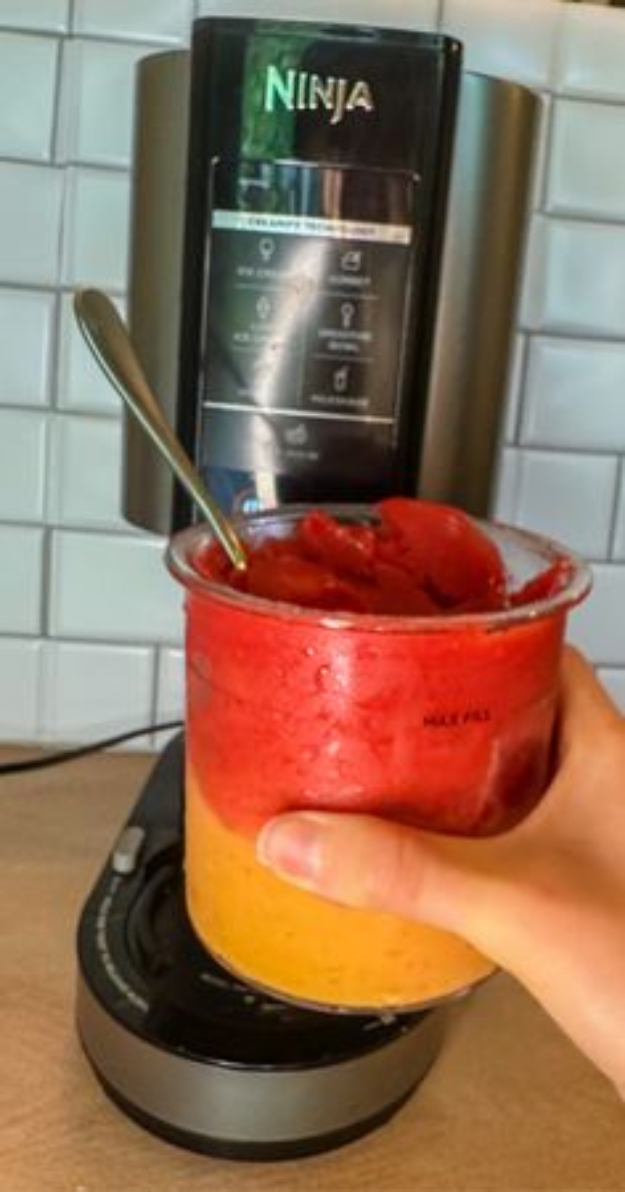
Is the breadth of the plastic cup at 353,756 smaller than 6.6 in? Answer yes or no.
yes
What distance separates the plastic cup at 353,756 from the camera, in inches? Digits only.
22.1
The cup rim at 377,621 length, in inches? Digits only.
4.4
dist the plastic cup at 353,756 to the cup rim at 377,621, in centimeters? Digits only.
3.9
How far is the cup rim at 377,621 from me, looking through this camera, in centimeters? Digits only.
54.3
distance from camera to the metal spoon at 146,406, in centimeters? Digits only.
60.7
